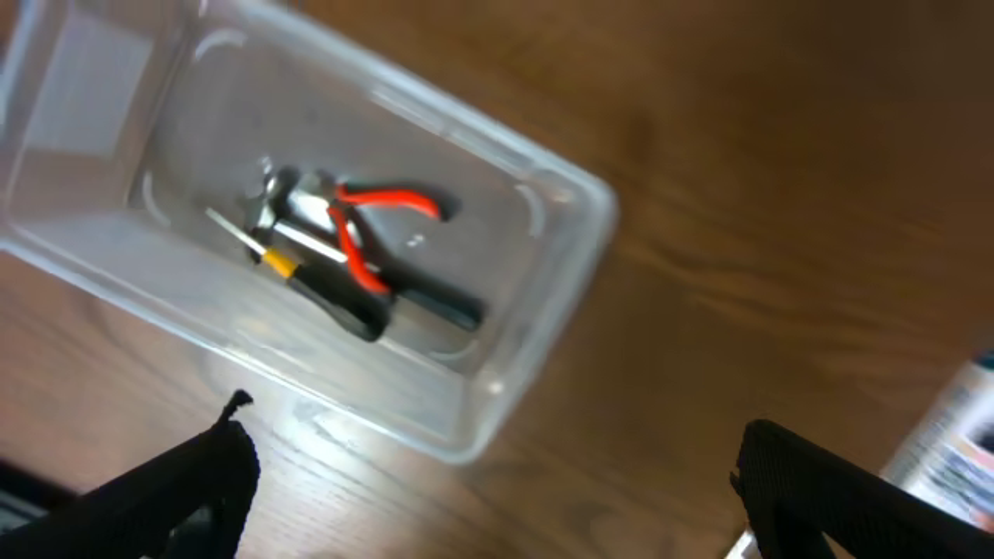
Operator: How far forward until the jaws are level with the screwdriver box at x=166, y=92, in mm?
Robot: 312 millimeters forward.
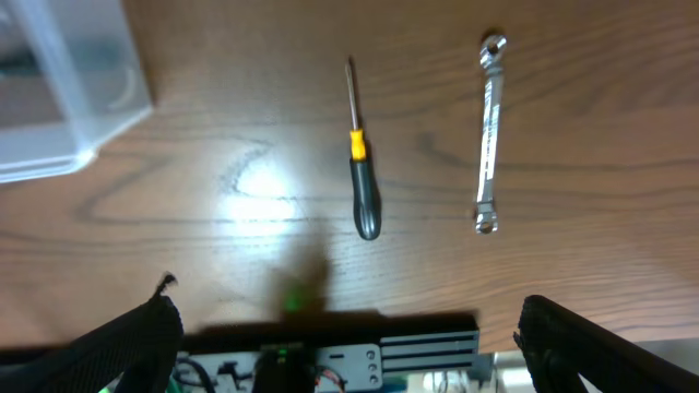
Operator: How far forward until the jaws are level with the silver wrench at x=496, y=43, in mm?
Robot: 207 millimeters forward.
